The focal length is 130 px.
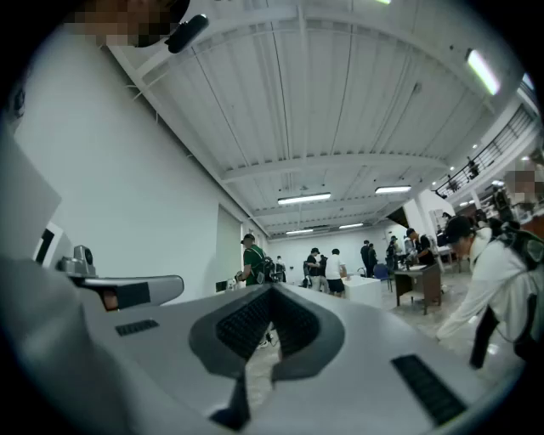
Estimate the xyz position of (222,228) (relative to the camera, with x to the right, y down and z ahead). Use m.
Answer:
(-1.076, 0.149, 2.675)

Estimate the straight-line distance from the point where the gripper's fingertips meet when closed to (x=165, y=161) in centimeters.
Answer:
175.0

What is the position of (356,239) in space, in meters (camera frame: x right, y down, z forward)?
(3.637, 0.771, 4.917)

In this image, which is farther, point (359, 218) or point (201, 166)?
point (359, 218)

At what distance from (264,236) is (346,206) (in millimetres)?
3277

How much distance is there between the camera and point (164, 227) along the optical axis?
1119 mm

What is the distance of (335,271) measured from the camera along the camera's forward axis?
285.6 cm

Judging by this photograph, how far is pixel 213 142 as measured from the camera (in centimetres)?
160.9

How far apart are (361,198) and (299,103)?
3588 millimetres

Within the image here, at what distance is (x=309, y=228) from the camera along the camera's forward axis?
16.082ft

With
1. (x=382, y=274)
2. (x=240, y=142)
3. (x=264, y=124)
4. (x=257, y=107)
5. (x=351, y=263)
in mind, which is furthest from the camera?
(x=351, y=263)

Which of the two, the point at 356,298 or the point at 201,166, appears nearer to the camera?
the point at 201,166

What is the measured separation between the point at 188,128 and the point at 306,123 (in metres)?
1.545

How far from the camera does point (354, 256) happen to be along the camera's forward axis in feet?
15.532

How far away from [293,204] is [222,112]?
9.945 ft

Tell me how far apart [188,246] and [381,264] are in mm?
4784

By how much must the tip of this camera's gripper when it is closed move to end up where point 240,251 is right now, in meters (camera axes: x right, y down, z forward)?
(-0.874, 0.797, 3.441)

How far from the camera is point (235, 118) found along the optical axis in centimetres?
133.1

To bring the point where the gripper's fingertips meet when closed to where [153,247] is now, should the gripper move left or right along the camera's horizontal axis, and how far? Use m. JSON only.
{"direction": "left", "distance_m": 1.121}

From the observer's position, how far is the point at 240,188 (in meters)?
2.823

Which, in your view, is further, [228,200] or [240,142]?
[228,200]

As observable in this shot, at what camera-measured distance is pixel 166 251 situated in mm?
1102

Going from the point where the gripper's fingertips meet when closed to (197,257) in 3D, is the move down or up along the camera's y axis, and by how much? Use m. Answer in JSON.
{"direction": "down", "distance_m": 0.452}

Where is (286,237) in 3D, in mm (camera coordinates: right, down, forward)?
(586, 678, 5291)

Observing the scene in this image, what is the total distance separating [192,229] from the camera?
5.134ft

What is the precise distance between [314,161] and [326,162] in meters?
0.203

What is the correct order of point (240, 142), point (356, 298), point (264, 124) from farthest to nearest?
point (356, 298)
point (240, 142)
point (264, 124)
